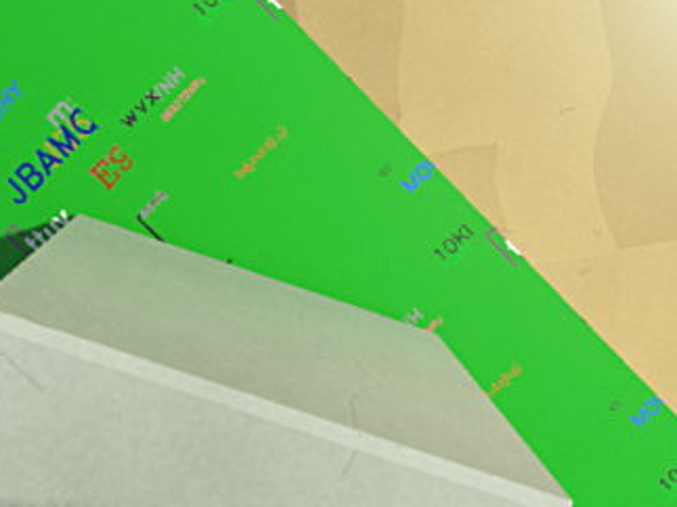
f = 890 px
### What's the range from the camera to point <248, 369>?
a) 9.2 cm b) 6.4 cm c) 13.2 cm
a)

### What distance separates the cube at <250, 451> from point <225, 300>?
a) 1.9 cm b) 6.5 cm c) 3.5 cm
c)

### What distance is the book at <147, 109> from the camera at?
a) 6.5 cm b) 3.1 cm c) 13.5 cm d) 1.5 cm
c)

